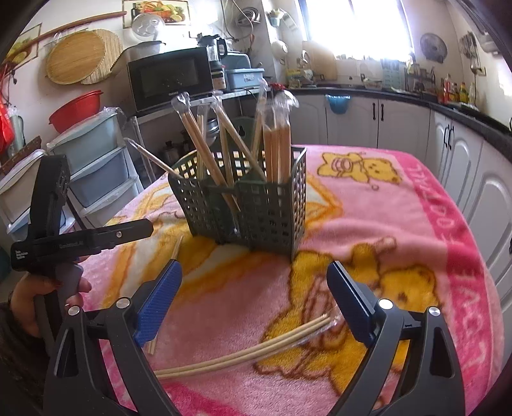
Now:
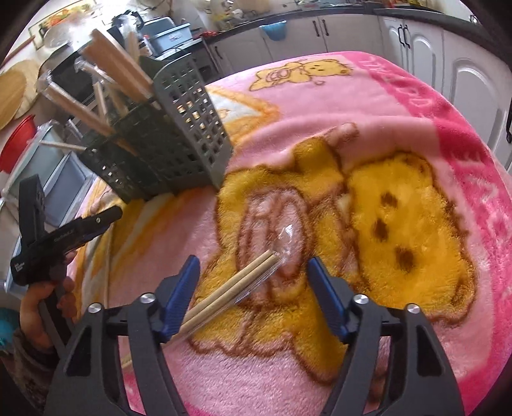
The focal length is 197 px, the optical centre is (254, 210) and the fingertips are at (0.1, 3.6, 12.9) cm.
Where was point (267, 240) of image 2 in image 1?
[325, 308]
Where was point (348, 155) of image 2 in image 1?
[385, 262]
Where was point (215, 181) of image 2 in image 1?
[292, 255]
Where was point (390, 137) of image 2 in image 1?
[416, 254]
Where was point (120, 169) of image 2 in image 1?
[207, 211]
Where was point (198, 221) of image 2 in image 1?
[273, 281]
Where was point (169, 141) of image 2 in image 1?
[276, 216]
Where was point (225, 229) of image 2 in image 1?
[296, 293]
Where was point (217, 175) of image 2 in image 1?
[294, 251]
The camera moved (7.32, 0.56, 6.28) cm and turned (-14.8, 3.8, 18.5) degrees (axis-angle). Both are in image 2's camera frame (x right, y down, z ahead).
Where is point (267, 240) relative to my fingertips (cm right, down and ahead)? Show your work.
Same point in image 1: (325, 308)
Lens distortion: too large to triangulate
Depth ≈ 13.7 cm
Right of the camera = (x − centre x) × depth ÷ focal length = (267 − 254) × 13.7 ÷ 197 = 0.9 cm
Down from the camera = (y − centre y) × depth ÷ focal length = (240 − 210) × 13.7 ÷ 197 = 2.1 cm
From the fingertips = (right, down, depth) − fingertips = (0.9, 2.1, 13.7) − (0.1, 3.6, 12.9) = (0.8, -1.5, 0.8) cm
Would the fingertips close on that exact spot? maybe
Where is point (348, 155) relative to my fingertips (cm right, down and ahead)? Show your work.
Same point in image 1: (385, 262)
Lens distortion: too large to triangulate
Depth ≈ 15.0 cm
Right of the camera ≈ 8.1 cm
Down from the camera ≈ -4.7 cm
From the fingertips = (right, down, depth) − fingertips = (8.1, -4.7, 15.0) − (0.1, 3.6, 12.9) = (8.0, -8.3, 2.1) cm
Would the fingertips close on that exact spot? no
